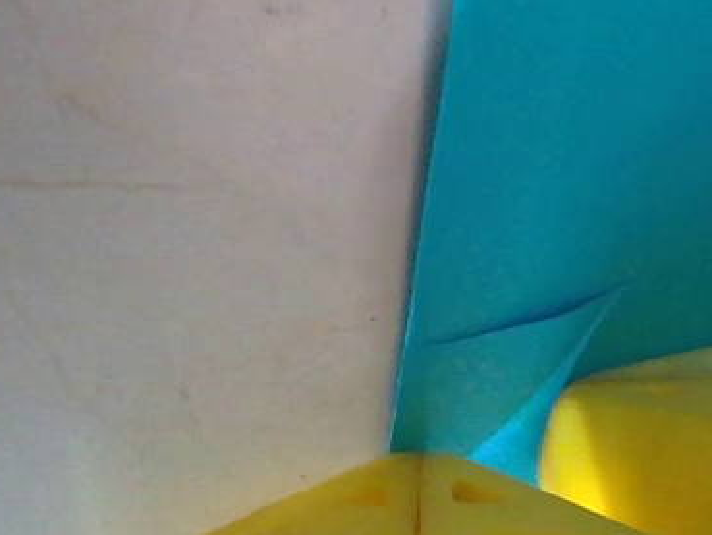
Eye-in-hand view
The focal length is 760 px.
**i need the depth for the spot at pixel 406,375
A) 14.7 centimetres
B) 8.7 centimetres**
B) 8.7 centimetres

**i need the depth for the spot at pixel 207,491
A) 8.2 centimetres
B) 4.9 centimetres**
A) 8.2 centimetres

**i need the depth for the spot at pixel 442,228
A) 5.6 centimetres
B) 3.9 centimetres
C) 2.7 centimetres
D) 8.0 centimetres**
D) 8.0 centimetres

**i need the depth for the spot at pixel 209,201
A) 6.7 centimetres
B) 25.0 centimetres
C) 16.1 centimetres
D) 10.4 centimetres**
A) 6.7 centimetres

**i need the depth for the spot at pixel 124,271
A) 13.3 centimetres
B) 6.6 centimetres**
B) 6.6 centimetres

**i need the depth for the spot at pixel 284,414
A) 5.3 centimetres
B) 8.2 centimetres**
B) 8.2 centimetres

